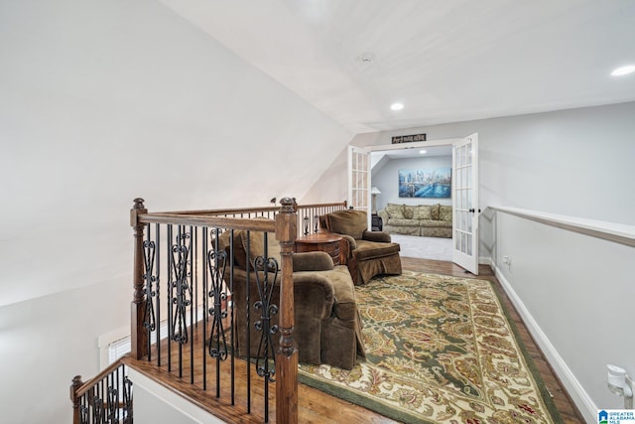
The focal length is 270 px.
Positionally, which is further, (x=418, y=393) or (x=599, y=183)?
(x=599, y=183)

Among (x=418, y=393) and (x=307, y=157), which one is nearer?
(x=418, y=393)

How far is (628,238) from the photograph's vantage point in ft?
3.62

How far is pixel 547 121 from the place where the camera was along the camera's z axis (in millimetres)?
4016

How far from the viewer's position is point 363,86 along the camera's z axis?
3.13m

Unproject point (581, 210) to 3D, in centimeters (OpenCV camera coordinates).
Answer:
(382, -3, 384)

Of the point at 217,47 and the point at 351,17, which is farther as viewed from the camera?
the point at 217,47

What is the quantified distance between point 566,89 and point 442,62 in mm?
1935

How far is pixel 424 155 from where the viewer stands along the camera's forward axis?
892cm

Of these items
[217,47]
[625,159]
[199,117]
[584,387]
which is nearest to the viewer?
[584,387]

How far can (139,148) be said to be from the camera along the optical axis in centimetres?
246

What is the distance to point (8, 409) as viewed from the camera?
2.75 metres

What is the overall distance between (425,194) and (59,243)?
356 inches

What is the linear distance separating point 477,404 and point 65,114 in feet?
10.7

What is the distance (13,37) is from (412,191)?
9300 mm

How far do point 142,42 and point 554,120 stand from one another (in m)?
5.22

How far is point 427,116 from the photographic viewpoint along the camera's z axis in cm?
429

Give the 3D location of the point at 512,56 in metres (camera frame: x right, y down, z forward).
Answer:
(1.79, -1.43, 2.44)

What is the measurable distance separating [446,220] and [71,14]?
8.43 metres

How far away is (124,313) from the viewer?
3.57 m

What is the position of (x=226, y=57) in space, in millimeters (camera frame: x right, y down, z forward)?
(-801, -1366, 2348)

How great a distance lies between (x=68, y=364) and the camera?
10.2ft

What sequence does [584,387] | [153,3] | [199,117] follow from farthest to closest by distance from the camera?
[199,117]
[153,3]
[584,387]
